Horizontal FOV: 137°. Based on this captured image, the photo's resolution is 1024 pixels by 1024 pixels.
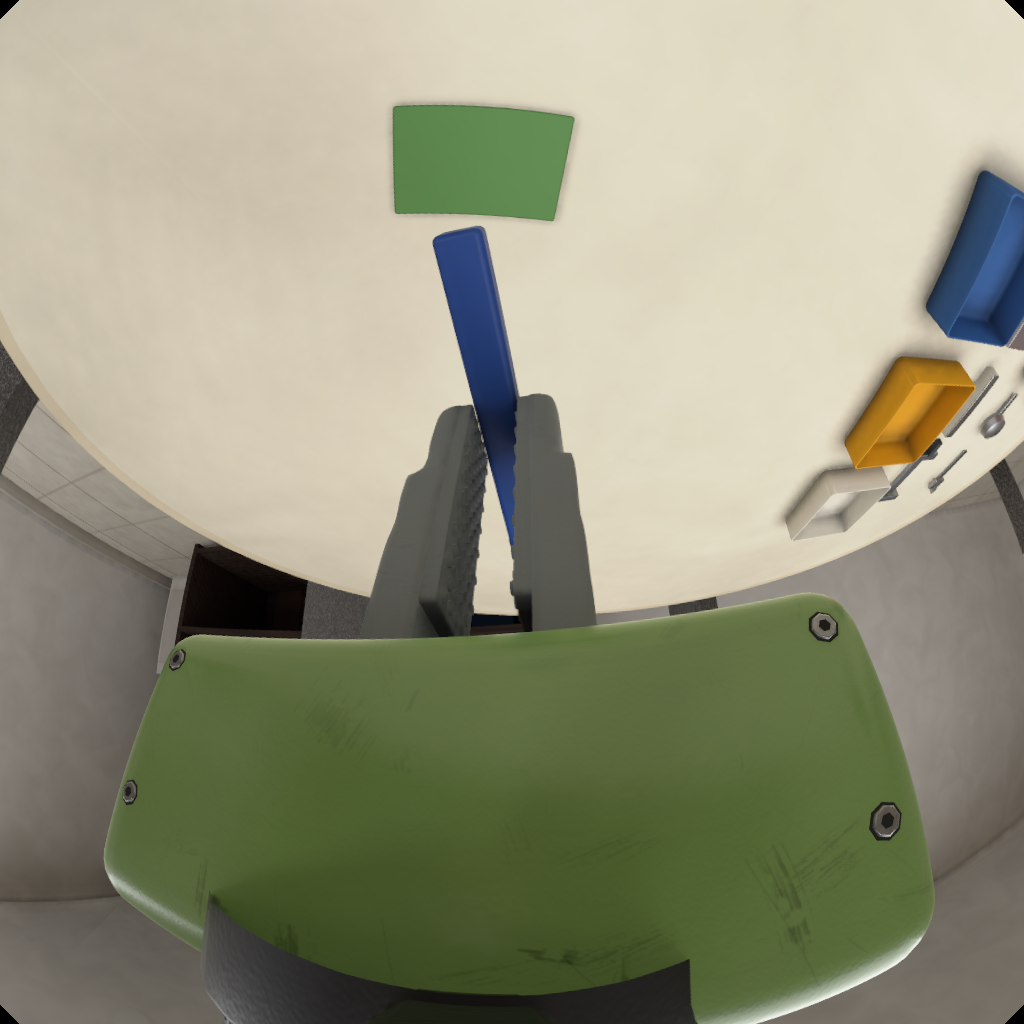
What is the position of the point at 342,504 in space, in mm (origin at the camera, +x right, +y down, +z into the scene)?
(-246, -11, 589)

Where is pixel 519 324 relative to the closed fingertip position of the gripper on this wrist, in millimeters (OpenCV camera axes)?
(9, -121, 193)

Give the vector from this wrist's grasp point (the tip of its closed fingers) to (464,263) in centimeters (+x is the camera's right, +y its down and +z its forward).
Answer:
(-0.9, -2.5, -4.9)

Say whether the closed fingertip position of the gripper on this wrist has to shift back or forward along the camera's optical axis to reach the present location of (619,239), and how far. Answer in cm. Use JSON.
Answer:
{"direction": "forward", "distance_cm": 12.1}

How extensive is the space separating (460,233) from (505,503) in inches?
3.47

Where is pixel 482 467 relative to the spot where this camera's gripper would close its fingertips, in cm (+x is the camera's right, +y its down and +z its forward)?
(-0.6, 2.3, -1.4)

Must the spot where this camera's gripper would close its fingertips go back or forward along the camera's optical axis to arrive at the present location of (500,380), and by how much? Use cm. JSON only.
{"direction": "back", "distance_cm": 2.6}

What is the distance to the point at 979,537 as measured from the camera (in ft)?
7.66

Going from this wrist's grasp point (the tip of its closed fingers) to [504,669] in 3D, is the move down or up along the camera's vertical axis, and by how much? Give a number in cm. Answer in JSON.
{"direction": "down", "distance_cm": 5.4}

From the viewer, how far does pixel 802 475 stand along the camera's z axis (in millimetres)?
558

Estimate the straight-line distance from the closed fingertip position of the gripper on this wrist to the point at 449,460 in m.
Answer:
0.05

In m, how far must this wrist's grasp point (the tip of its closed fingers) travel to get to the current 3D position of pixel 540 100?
0.21

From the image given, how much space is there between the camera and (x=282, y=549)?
2.384ft

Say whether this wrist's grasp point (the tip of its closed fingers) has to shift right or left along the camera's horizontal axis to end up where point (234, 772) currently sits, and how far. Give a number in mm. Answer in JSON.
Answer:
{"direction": "left", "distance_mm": 32}

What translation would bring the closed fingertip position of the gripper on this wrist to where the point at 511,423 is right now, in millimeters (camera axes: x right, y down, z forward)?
(3, 10, -16)

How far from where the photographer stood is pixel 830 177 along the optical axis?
0.602ft

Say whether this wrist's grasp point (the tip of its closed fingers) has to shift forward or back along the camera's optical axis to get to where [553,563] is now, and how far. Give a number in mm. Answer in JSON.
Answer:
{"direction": "back", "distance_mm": 70}

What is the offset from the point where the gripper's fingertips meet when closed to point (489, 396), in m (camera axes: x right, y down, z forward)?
(-0.004, 0.003, -0.022)
